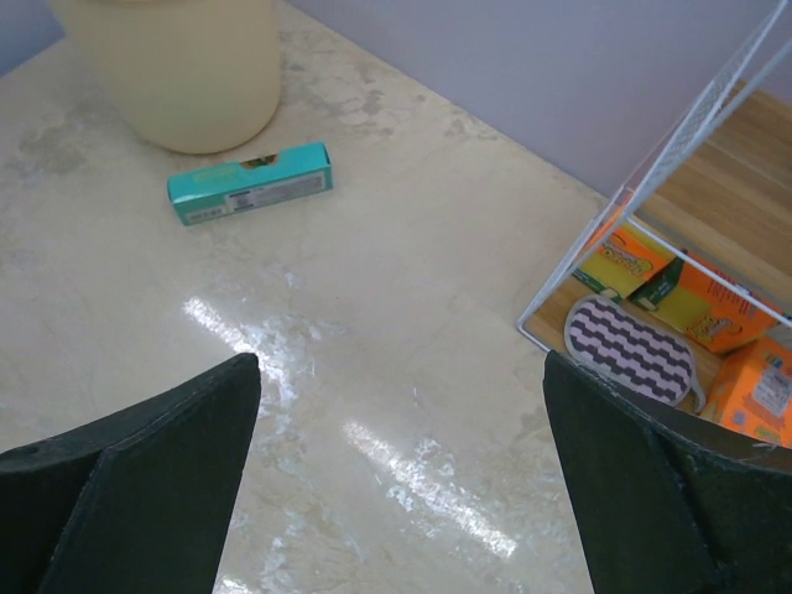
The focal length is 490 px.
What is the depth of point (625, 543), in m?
0.09
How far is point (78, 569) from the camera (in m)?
0.07
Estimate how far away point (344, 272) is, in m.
0.58
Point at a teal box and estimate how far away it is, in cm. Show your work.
Location: (229, 188)
Opposite edges: (171, 202), (331, 163)
Apparent size = √((331 − 171)² + (202 − 163)²) = 165 px
Actual size ≈ 18.6 cm
Depth = focal length × actual size ÷ apparent size = 490 × 18.6 ÷ 165 = 55.2 cm
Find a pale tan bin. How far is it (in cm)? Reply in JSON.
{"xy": [188, 68], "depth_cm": 48.7}
